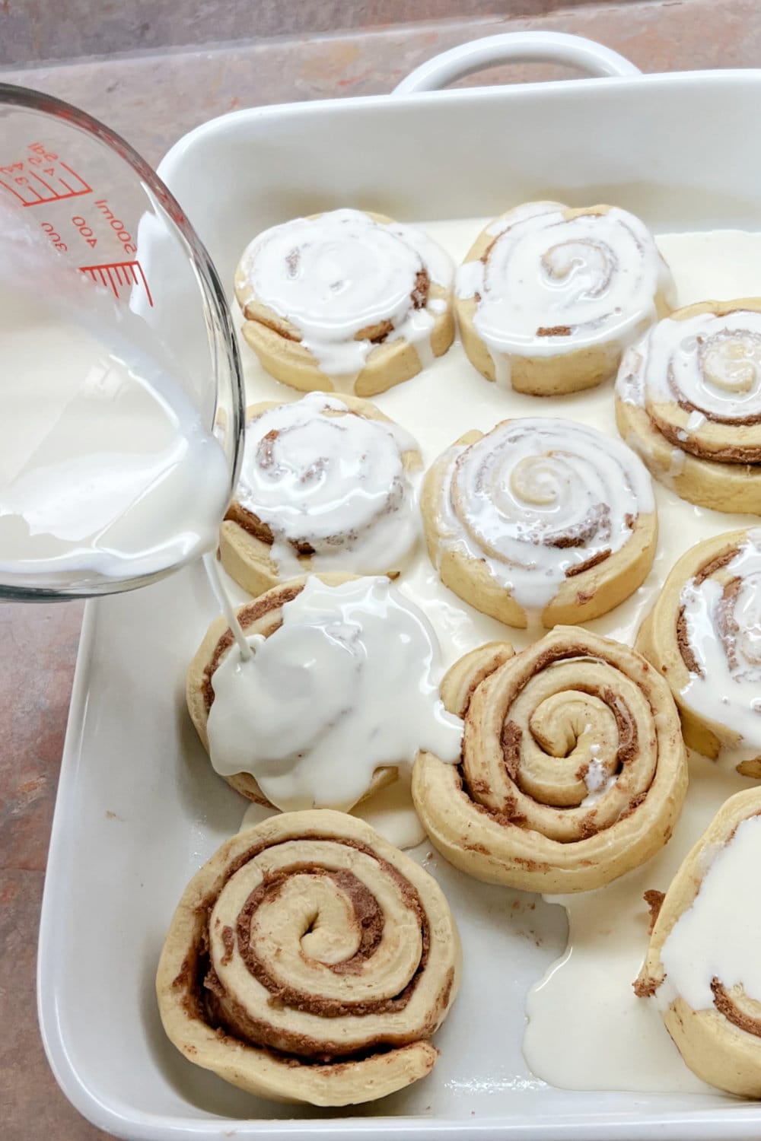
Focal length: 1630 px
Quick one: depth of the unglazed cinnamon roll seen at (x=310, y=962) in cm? 43.2 cm
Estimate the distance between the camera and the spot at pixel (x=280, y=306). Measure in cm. 55.7 cm
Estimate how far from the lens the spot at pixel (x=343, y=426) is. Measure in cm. 52.7 cm
